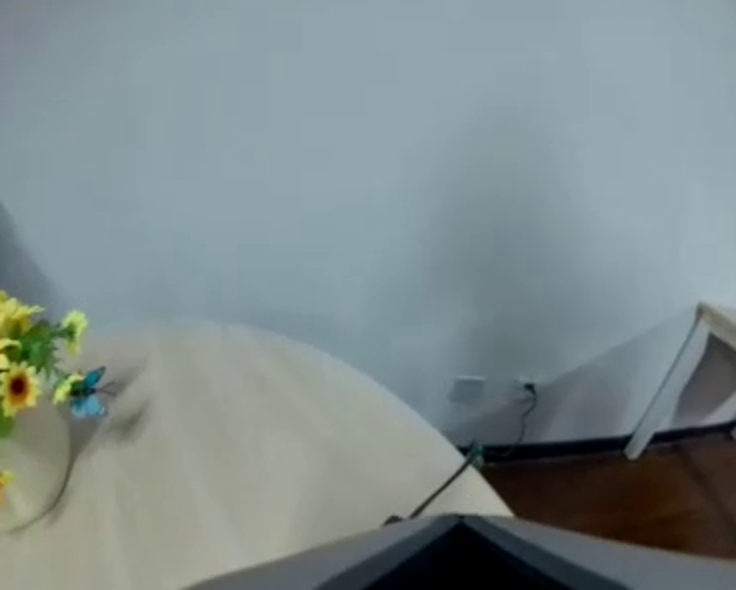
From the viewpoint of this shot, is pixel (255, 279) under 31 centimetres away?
No
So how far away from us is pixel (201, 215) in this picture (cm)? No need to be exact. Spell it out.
Sixty-eight centimetres
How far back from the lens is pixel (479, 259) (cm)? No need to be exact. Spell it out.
Sixty-eight centimetres
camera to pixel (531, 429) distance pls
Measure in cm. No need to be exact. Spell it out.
Ninety-two centimetres
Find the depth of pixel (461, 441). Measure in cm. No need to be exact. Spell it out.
Ninety-five centimetres
